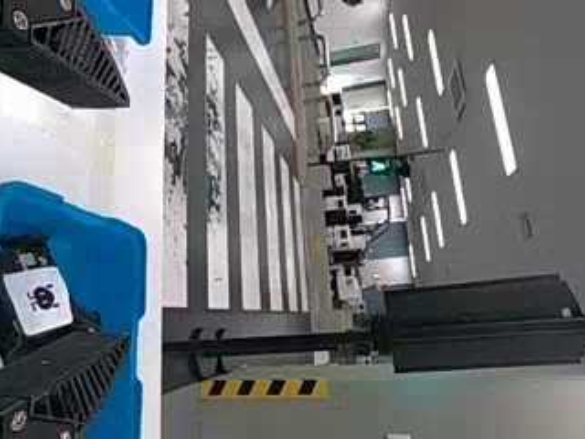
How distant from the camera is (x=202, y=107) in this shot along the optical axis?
9.929 ft

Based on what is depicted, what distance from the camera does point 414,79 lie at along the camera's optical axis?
774.0 centimetres

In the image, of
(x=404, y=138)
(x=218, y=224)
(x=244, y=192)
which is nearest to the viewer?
(x=218, y=224)

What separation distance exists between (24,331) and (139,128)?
0.44m

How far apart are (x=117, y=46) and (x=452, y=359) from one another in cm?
161.5

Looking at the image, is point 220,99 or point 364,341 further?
point 220,99

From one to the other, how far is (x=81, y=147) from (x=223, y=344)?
1.35 m

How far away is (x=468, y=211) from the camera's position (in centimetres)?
629.4

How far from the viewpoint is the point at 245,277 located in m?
3.63

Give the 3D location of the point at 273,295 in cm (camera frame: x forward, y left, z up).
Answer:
(449.5, 22.3, -85.8)

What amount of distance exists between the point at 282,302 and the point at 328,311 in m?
2.56

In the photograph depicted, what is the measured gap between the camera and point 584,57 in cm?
282.3

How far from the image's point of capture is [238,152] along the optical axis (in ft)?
12.54

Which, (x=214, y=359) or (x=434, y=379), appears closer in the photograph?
(x=434, y=379)

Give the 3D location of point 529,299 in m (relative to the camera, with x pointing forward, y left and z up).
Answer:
(1.602, -0.933, -0.315)

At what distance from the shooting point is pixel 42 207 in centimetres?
39.5

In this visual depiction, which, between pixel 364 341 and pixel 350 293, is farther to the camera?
pixel 350 293

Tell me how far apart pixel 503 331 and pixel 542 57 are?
2.91m

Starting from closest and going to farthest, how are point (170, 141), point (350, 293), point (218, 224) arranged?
point (170, 141), point (218, 224), point (350, 293)

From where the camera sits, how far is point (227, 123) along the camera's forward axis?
11.749 feet

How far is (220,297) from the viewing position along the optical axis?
2986 mm

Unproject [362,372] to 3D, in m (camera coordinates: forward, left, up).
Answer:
(2.581, -0.450, -0.986)

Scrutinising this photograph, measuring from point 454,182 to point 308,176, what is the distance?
98.82 inches
